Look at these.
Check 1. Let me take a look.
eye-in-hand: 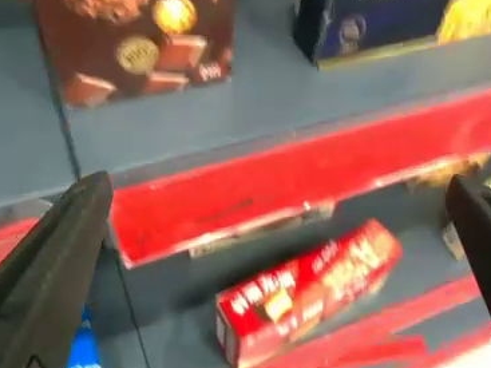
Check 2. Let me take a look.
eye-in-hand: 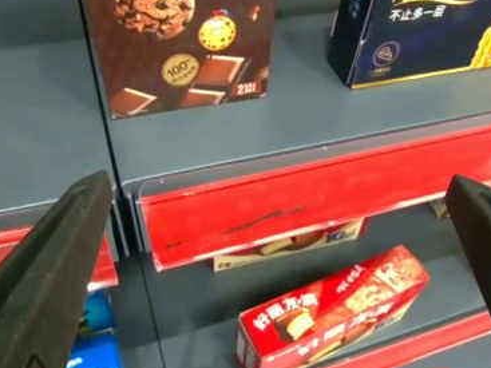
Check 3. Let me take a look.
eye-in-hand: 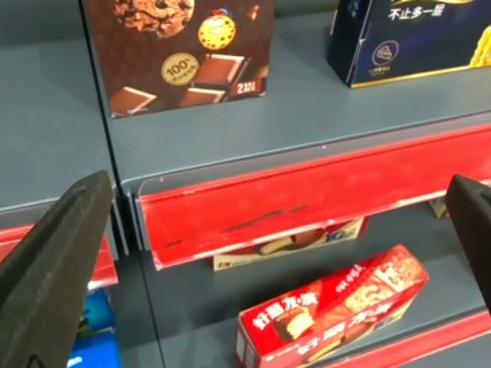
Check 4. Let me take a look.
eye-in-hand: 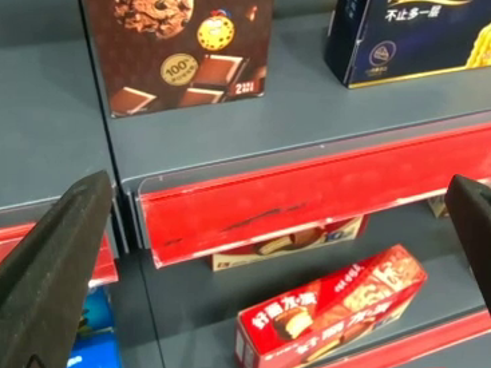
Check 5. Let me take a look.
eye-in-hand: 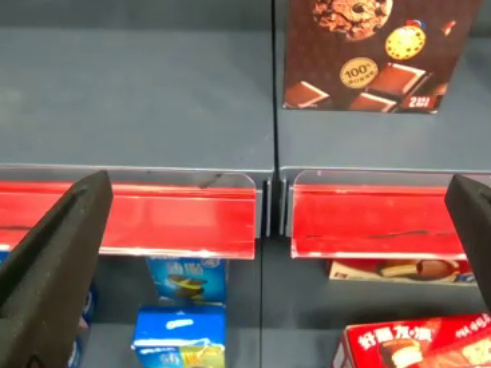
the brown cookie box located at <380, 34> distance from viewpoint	0.199 m
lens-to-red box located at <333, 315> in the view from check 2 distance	0.469 m
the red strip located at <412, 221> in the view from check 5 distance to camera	0.204 m
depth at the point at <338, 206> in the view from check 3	0.216 m
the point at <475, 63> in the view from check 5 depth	0.254 m
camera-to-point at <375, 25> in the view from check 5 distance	0.196 m
